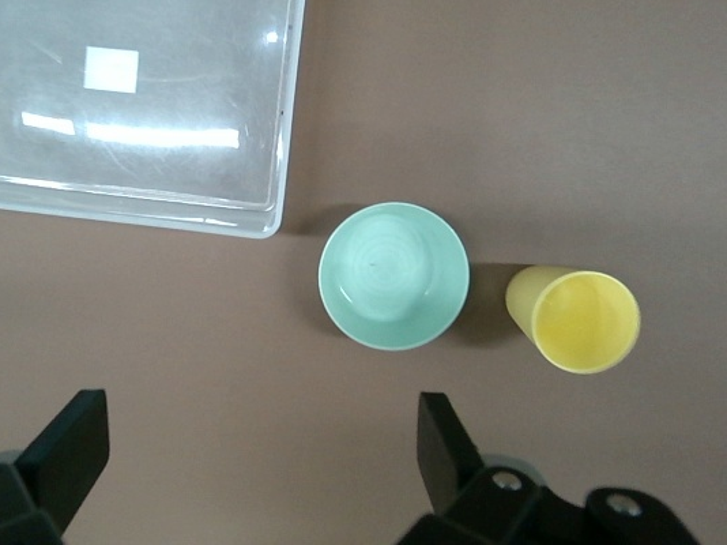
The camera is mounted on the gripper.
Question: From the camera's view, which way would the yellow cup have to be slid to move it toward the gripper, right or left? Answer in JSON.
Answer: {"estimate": "left"}

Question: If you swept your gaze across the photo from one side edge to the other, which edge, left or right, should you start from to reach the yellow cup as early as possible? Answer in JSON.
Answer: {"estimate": "right"}

